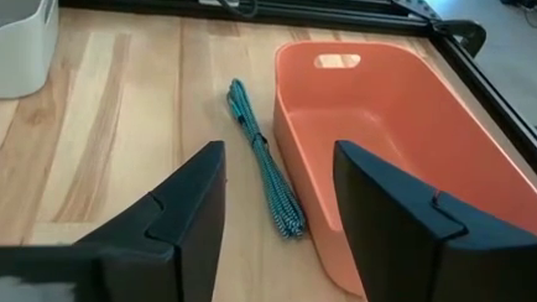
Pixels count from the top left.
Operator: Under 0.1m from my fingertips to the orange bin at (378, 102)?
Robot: nope
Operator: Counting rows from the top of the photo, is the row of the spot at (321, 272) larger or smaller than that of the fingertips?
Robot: larger
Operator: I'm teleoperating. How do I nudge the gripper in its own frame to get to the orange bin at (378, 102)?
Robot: right 0.116m, down 0.094m and forward 0.278m
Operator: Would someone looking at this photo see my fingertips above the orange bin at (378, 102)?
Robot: nope
